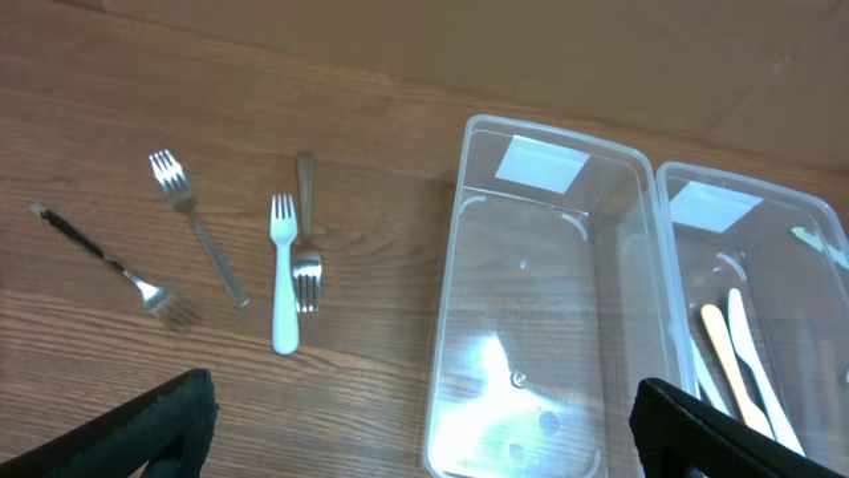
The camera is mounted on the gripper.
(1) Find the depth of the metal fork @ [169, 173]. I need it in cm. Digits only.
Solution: 42.6
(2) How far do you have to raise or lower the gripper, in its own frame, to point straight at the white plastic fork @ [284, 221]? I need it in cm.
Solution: 9.8 down
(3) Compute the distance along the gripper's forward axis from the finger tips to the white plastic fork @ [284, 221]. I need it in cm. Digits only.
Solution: 32.0
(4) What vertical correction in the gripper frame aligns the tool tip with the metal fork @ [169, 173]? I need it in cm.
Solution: 5.5 down
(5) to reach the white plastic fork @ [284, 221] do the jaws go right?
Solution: No.
